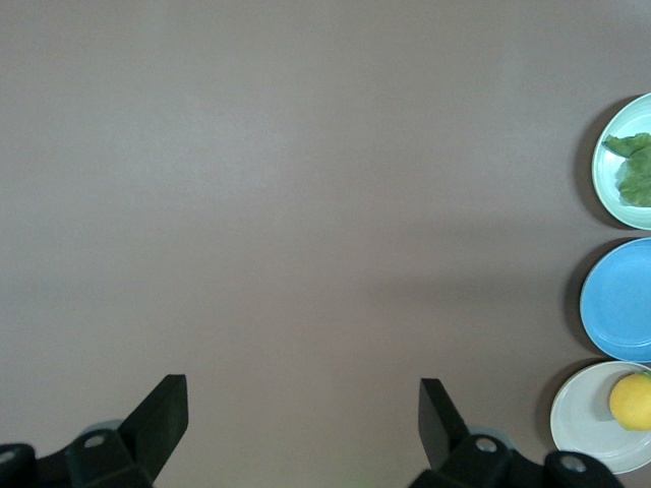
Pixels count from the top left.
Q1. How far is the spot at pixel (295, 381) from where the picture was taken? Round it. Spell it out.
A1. Sixty-five centimetres.

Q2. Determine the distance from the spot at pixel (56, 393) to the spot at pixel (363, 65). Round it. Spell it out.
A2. Seventy-three centimetres.

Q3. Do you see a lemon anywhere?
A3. Yes.

